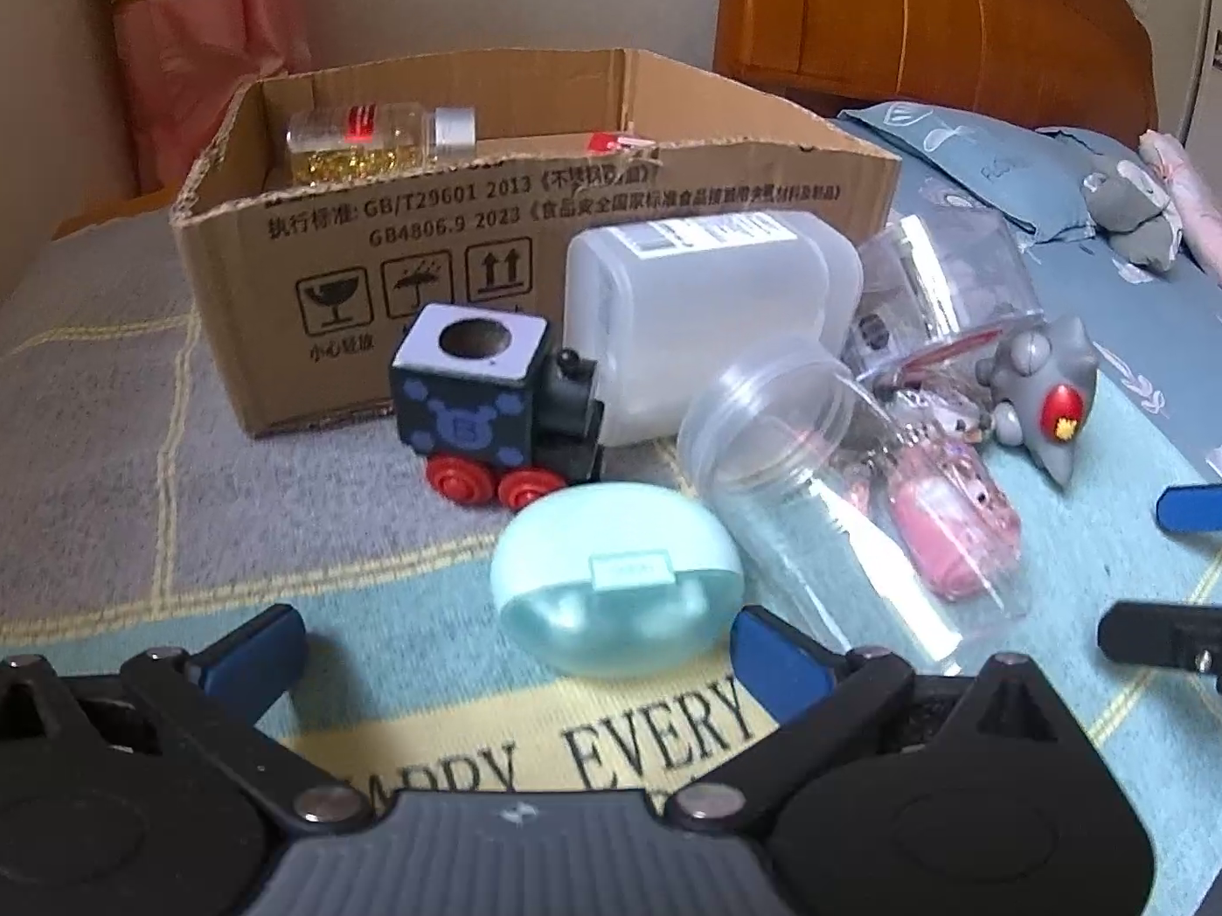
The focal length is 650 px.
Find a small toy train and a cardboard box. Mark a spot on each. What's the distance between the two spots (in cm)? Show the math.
Small toy train: pixel (504, 417), depth ≈ 15.1 cm
Cardboard box: pixel (309, 287), depth ≈ 16.6 cm
Gap in the image plane ≈ 6.5 cm
Depth gap = 16.6 - 15.1 = 1.5 cm
Total distance = √(gap in the image plane² + depth gap²) = √(6.5² + 1.5²) = 6.7 cm
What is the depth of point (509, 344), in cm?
15.7
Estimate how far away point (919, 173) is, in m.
0.781
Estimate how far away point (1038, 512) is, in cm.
17.7
